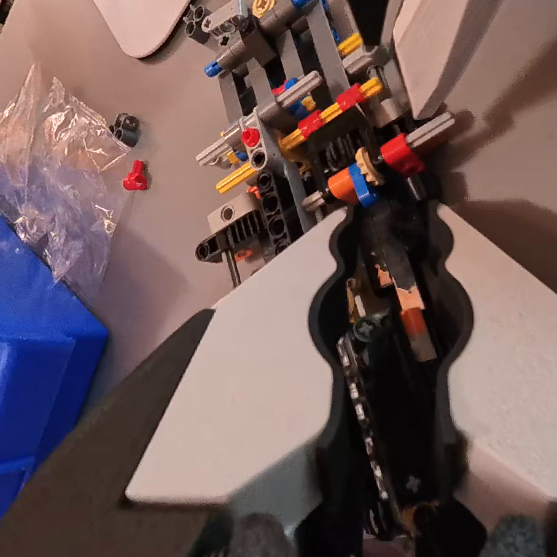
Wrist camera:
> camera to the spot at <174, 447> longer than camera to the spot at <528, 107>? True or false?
false
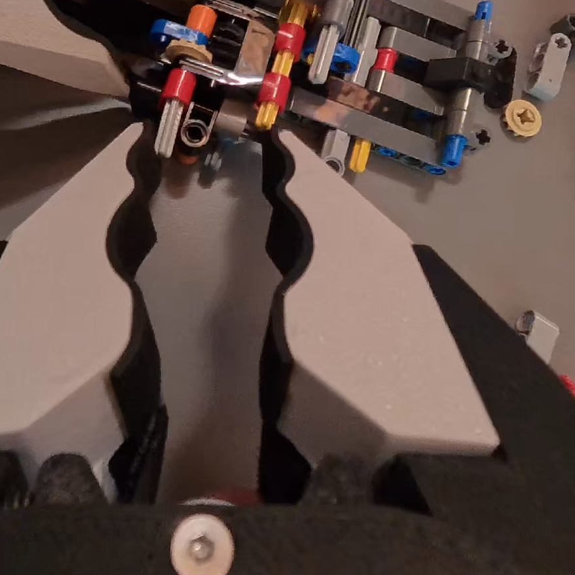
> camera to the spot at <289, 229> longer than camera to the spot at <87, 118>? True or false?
false
